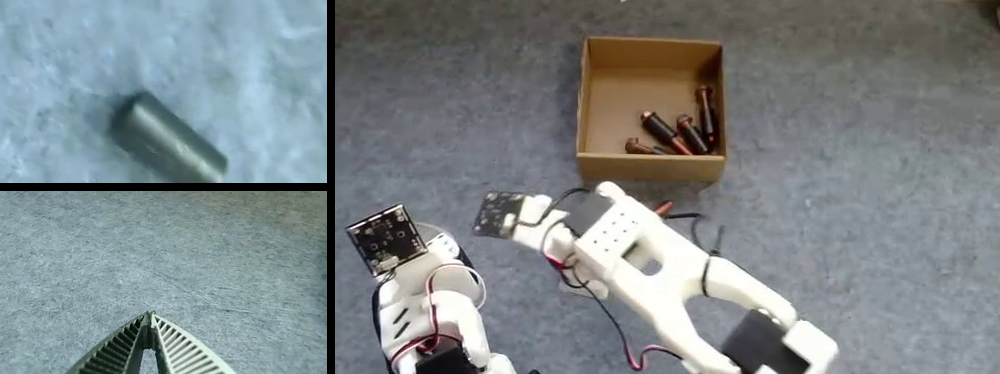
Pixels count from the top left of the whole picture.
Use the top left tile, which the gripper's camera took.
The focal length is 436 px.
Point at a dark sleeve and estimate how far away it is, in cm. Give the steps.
Position in the image: (169, 146)
Opposite edges: (149, 167), (186, 123)
Size in pixels = sqrt((186 - 149)^2 + (167 - 123)^2) = 57 px
Real size ≈ 1.7 cm
Distance = focal length * real size / size in pixels = 436 * 1.7 / 57 = 13.0 cm
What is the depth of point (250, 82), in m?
0.14
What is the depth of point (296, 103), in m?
0.14
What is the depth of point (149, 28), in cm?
13.1
